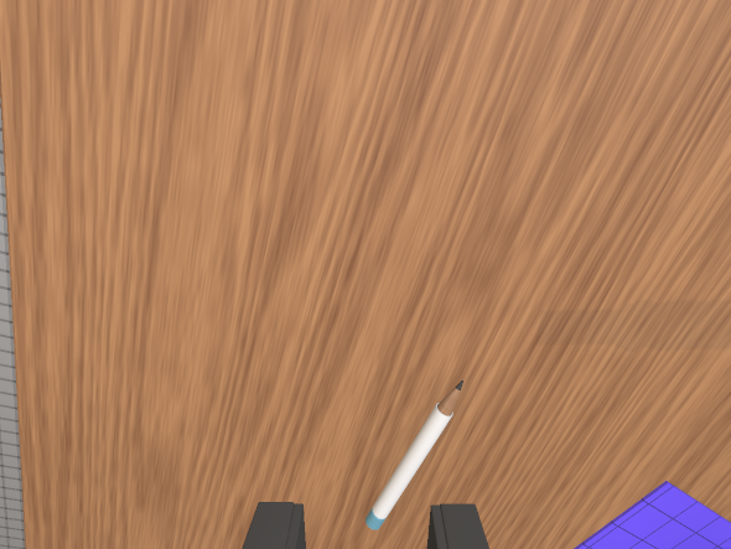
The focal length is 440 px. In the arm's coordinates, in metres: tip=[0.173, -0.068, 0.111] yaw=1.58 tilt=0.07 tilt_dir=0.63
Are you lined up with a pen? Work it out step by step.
Pen: at (413, 459)
Spot straight below the gripper: (361, 320)
Offset right in the image ~ 0.025 m
Offset up in the image ~ -0.072 m
Image right, in the arm's axes = (cos(yaw), sin(yaw)) = (cos(1.58), sin(1.58)) = (-0.009, 1.000)
Image up, in the arm's axes = (-sin(yaw), cos(yaw)) = (-1.000, -0.009)
Move = offset right * image right + offset up * image up = 0.025 * (-0.009, 1.000) + (-0.072) * (-1.000, -0.009) = (0.072, 0.026) m
Target = tip + move = (0.173, -0.068) + (0.072, 0.026) = (0.245, -0.042) m
Distance to move = sqrt(0.072**2 + 0.026**2) = 0.077 m
Lined up (within 0.02 m)? 0.077 >= 0.02, so no
